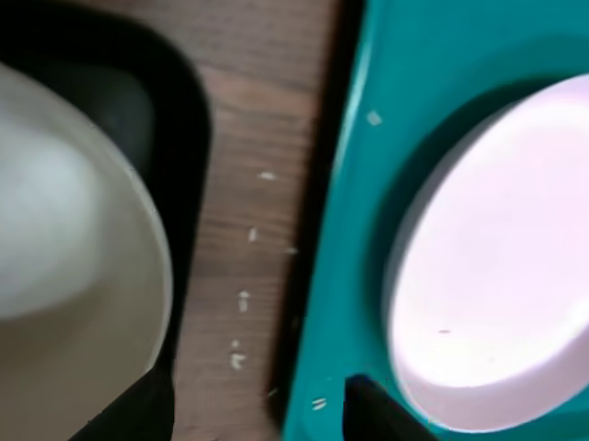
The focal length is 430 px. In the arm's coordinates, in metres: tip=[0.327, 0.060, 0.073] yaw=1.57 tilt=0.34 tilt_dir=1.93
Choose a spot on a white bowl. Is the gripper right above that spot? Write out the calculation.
White bowl: pixel (37, 295)
Spot straight below the gripper: (191, 257)
Gap right in the image ~ -0.056 m
Gap up in the image ~ -0.006 m
Image right, in the arm's axes = (cos(yaw), sin(yaw)) = (cos(1.57), sin(1.57)) = (0.001, 1.000)
Image up, in the arm's axes = (-sin(yaw), cos(yaw)) = (-1.000, 0.001)
Move = gap right * image right + gap up * image up = -0.056 * (0.001, 1.000) + (-0.006) * (-1.000, 0.001) = (0.006, -0.056) m
New position = tip + move = (0.327, 0.060) + (0.006, -0.056) = (0.333, 0.004) m
Distance to move = sqrt(0.006**2 + (-0.056)**2) = 0.056 m
Lined up (within 0.02 m)? 0.056 >= 0.02, so no
